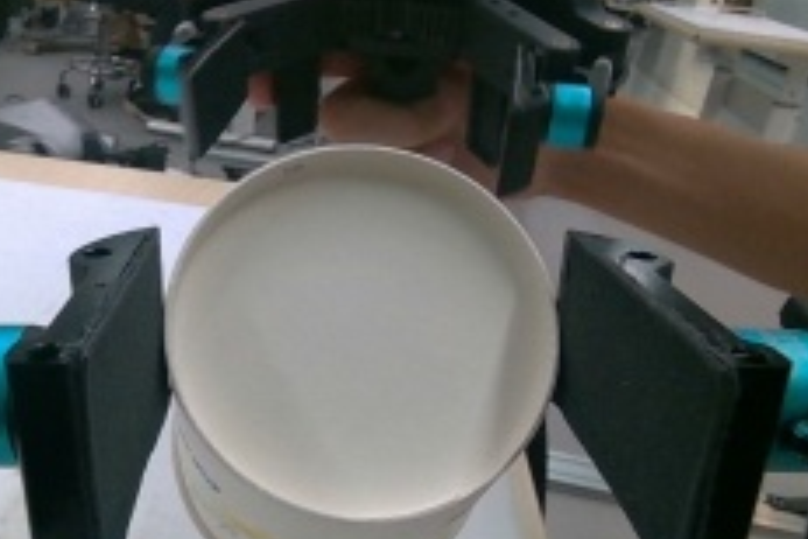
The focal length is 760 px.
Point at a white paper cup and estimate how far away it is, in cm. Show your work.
Location: (362, 302)
Edges: (173, 371), (554, 371)
Size in pixels = 554 - 173 = 381 px
Actual size ~ 4.6 cm
Depth = focal length * actual size / size in pixels = 760 * 4.6 / 381 = 9.2 cm
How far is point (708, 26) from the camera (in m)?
3.08
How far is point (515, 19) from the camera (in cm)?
21.1
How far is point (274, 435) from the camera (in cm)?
9.0
